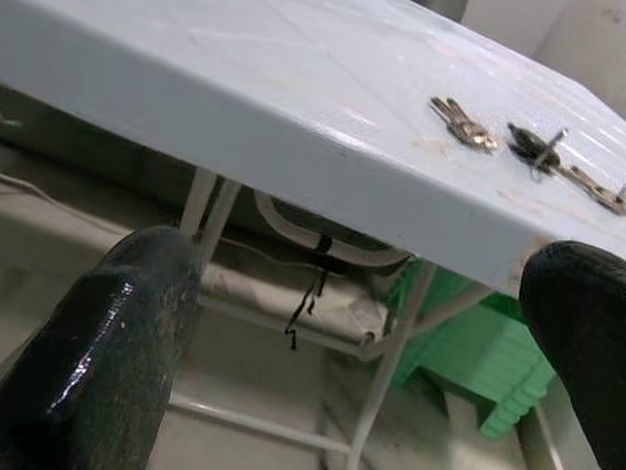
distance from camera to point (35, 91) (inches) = 8.8
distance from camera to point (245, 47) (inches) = 11.8
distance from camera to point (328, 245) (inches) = 31.8
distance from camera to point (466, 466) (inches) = 42.6
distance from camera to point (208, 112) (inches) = 9.0
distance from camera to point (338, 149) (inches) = 9.3
